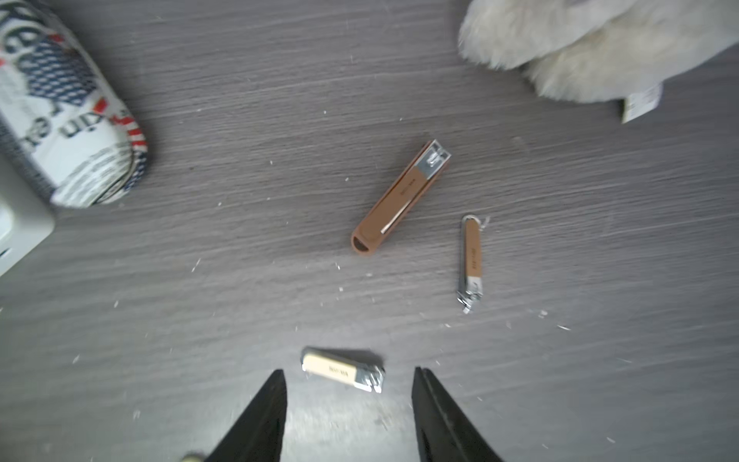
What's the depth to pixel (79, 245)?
7 inches
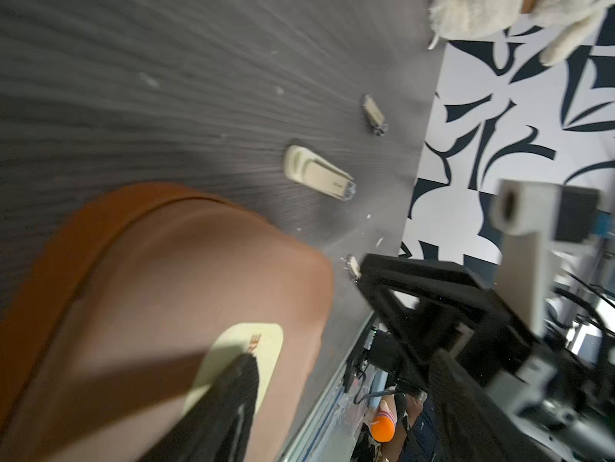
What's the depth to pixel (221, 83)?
4 inches
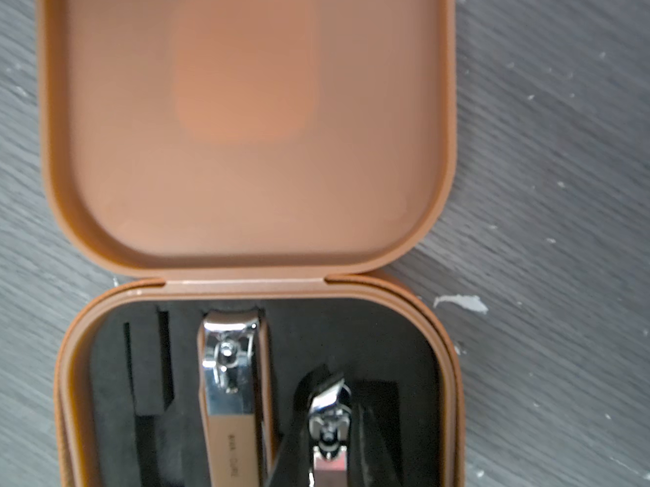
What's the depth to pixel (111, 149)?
4 inches
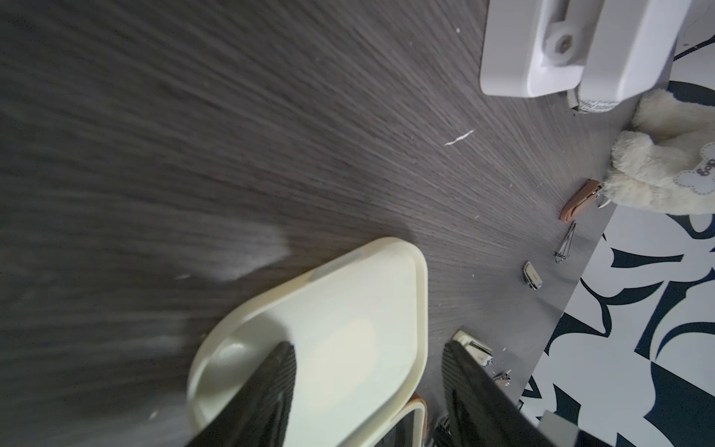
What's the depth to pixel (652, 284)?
22 inches
